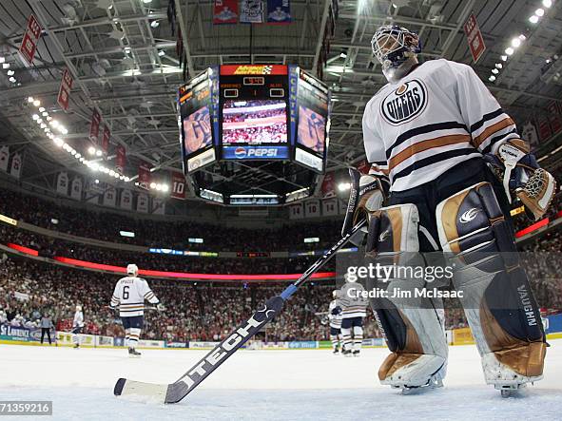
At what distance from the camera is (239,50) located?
1790 cm

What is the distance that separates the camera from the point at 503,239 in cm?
203

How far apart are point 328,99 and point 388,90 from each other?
10686mm

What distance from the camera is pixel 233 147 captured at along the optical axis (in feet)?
39.9

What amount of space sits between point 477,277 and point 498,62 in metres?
18.4

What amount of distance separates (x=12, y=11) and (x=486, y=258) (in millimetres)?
17716

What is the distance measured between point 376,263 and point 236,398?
0.94 m

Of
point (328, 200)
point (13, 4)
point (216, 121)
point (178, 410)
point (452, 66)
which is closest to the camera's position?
point (178, 410)

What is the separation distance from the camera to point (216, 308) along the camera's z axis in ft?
103

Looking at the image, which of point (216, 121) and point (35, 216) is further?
point (35, 216)

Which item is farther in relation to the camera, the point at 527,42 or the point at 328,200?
the point at 328,200

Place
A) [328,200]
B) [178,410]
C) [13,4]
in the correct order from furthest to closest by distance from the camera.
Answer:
[328,200] → [13,4] → [178,410]

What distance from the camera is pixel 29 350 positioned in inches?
414

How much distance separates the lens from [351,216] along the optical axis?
2719 mm

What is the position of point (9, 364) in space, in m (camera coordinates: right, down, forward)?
(-2.86, 1.62, 5.28)

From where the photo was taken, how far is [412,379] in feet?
7.41

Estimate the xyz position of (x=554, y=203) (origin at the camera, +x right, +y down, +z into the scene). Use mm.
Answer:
(11743, -286, 21413)

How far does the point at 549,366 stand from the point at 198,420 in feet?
10.6

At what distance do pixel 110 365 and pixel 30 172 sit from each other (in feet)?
87.8

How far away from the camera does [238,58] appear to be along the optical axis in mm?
18476

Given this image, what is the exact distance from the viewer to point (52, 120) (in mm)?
21484

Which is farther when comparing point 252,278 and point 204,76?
point 252,278

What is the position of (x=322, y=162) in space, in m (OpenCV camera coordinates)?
(1.09, -1.27, 13.09)
